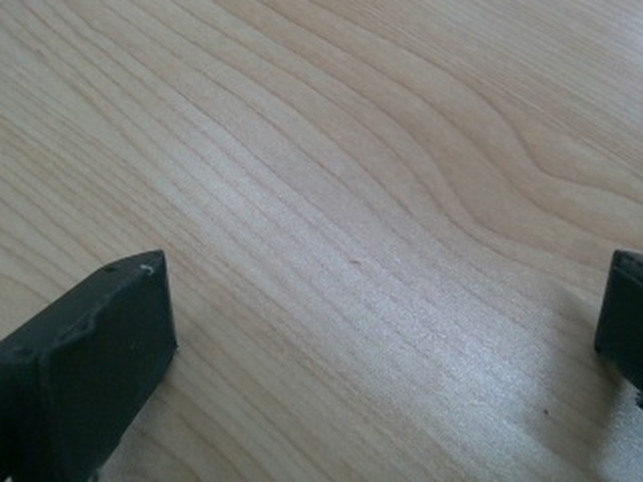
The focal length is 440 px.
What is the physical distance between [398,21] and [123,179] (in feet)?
0.329

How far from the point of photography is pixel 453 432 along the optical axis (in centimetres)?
9.1

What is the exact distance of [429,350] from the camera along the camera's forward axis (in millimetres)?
98

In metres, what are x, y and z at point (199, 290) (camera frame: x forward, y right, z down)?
(0.108, -0.029, 0.012)

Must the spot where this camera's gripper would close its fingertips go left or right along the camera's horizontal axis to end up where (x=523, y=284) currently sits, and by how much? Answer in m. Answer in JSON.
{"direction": "right", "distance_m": 0.034}

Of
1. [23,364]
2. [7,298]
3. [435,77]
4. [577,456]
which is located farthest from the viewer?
[435,77]

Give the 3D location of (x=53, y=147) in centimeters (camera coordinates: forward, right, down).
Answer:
(12.9, -7.7, -2.7)

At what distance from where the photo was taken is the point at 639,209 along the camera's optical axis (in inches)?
4.31

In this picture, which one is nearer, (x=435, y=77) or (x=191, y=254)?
(x=191, y=254)

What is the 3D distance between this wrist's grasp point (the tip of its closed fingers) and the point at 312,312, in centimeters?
2.1

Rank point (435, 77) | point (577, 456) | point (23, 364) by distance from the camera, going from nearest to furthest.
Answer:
point (23, 364)
point (577, 456)
point (435, 77)

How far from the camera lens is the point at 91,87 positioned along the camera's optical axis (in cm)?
13.8

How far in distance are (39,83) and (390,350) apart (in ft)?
0.439

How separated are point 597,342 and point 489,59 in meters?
0.090

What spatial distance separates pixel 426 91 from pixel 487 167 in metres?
0.031

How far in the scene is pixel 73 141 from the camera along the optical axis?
0.425 feet

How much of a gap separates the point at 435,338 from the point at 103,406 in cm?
6.7

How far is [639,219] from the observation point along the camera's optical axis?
0.108 meters

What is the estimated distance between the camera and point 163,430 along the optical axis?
9.5cm

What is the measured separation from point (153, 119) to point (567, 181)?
0.119m

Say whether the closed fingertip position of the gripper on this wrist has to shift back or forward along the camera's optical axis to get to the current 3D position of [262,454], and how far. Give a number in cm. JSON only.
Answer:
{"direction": "back", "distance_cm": 2.0}

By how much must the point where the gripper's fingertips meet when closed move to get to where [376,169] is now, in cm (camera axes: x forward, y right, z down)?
(0.8, 0.0, -2.6)

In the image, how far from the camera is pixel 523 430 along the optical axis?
9.0 cm

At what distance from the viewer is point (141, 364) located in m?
0.076

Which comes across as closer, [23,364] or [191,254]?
[23,364]

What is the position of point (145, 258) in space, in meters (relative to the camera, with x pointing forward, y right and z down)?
(0.082, -0.032, 0.003)

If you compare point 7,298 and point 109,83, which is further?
point 109,83
